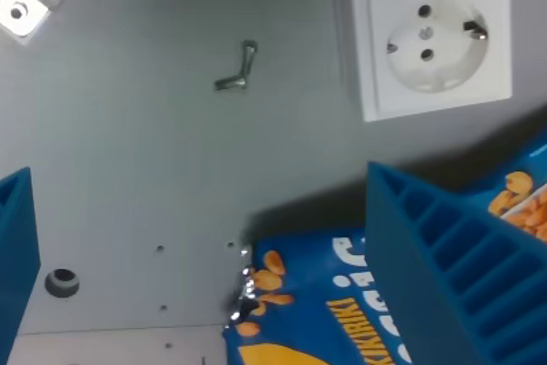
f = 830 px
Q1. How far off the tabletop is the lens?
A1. The camera is at 36.7 centimeters.

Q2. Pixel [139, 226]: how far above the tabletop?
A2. Its height is 0.0 centimeters.

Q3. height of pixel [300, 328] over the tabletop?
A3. Its height is 3.6 centimeters.

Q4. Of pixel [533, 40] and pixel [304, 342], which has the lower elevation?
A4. It's pixel [533, 40].

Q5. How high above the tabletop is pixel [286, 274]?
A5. It's 3.8 centimeters up.

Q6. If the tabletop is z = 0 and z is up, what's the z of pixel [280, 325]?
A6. It's 3.4 centimeters up.

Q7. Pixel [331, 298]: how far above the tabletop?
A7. Its height is 4.0 centimeters.

